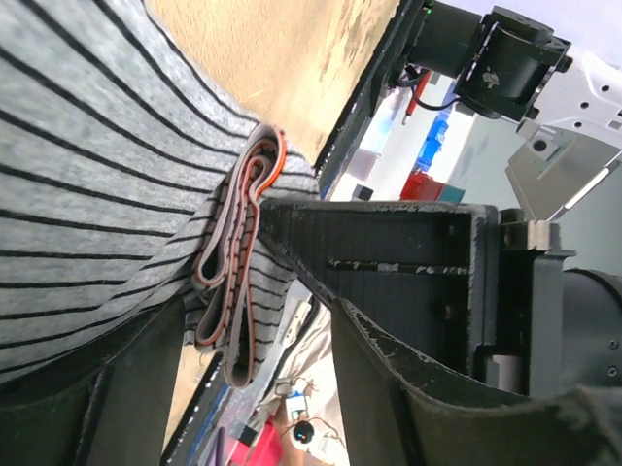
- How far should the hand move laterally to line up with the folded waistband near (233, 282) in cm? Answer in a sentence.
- My estimate is 0.7 cm to the left.
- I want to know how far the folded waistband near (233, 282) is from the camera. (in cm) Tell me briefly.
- 14.2 cm or so.
